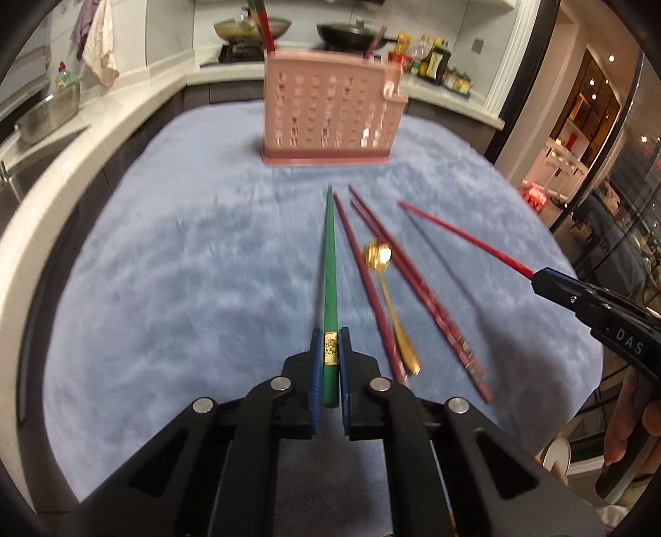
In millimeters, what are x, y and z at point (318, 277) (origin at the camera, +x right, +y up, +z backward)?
(-10, -7, -204)

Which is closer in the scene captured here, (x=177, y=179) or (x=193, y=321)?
(x=193, y=321)

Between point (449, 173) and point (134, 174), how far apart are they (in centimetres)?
48.8

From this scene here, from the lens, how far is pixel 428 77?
0.929m

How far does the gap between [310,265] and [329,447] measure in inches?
5.53

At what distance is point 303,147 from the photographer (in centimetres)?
29.2

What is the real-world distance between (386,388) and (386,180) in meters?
0.283

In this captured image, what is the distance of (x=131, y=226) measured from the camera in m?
0.203

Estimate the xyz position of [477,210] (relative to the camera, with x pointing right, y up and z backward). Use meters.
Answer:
(0.207, 0.081, -0.309)

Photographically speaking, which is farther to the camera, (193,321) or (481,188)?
(481,188)

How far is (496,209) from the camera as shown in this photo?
32.4 cm

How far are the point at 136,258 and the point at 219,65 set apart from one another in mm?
799

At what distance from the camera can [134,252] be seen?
0.600 ft

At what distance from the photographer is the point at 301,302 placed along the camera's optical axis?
18.8 cm

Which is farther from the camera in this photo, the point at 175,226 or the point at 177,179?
the point at 177,179

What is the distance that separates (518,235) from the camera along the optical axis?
296 mm

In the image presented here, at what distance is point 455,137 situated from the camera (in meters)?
0.519

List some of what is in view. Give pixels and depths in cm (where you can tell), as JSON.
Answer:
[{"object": "green chopstick", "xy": [329, 264]}, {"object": "blue fleecy cloth", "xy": [165, 268], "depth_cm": 18.1}, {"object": "lone dark red chopstick", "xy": [374, 301], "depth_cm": 19.6}, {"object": "pink utensil holder", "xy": [330, 111], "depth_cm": 25.8}]
